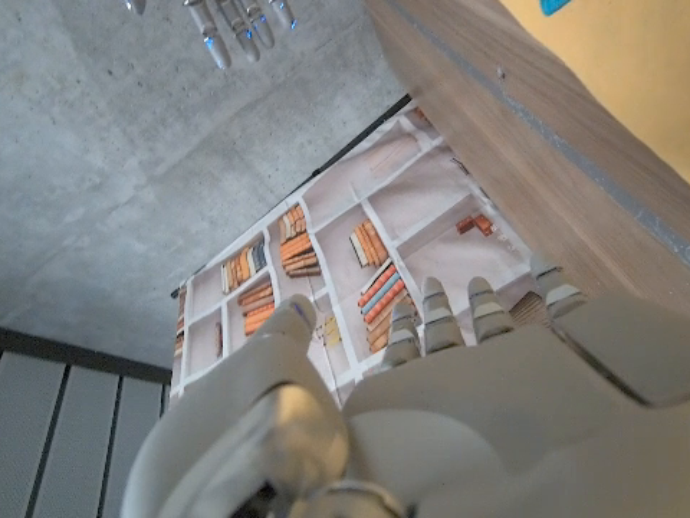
the depth at the spot at pixel [209, 117], in centimetres?
=> 90 cm.
Measure the spot at pixel [209, 117] to the spot at pixel [657, 61], straight line. Give it in centimetres.
=> 94 cm.
For this image, determine the depth of the spot at pixel [613, 107]. Give it in centimetres.
=> 20 cm.
Say which is more distant from the camera: the spot at pixel [105, 406] or the spot at pixel [331, 225].
=> The spot at pixel [105, 406].
